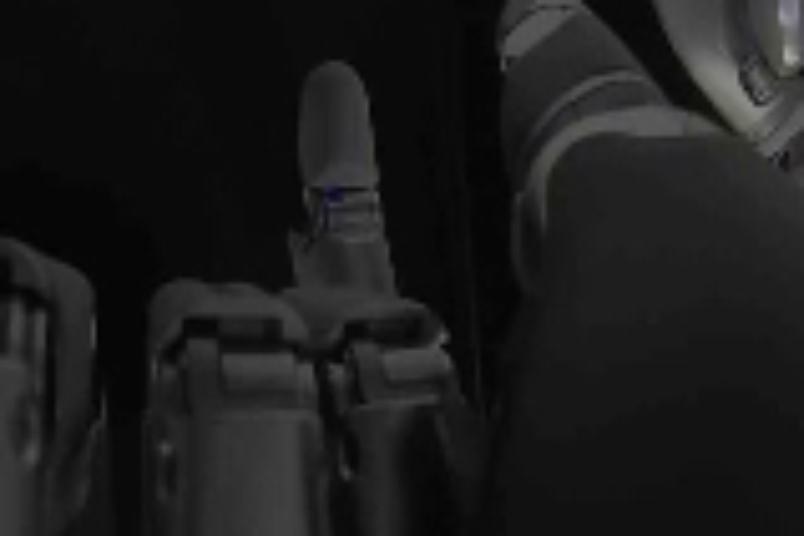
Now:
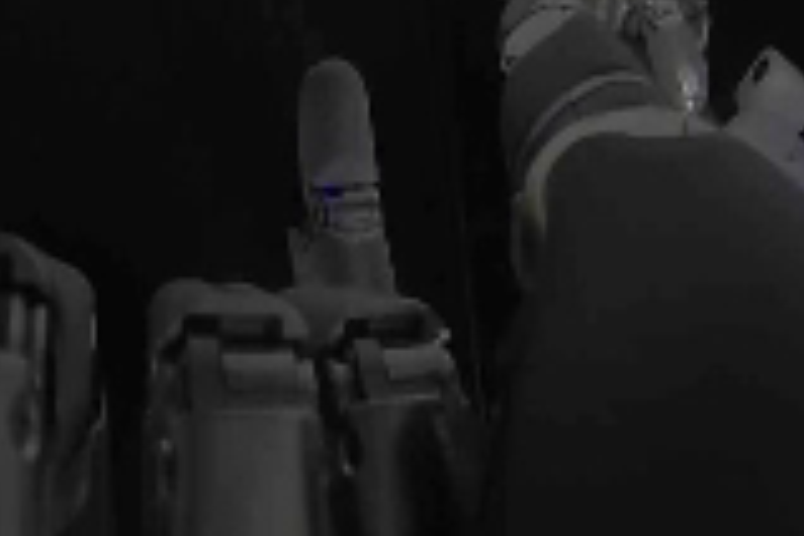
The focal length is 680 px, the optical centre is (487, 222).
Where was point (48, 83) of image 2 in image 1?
[50, 26]
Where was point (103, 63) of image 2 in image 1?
[107, 7]
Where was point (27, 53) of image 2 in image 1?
out of view
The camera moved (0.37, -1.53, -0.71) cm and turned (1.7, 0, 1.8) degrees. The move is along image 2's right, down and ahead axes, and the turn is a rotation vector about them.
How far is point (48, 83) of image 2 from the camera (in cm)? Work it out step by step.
In image 1: (50, 26)
Lens distortion: too large to triangulate
Depth: about 69.6 cm
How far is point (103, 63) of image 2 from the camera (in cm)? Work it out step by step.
In image 1: (107, 7)
Lens distortion: too large to triangulate
Depth: about 71.2 cm
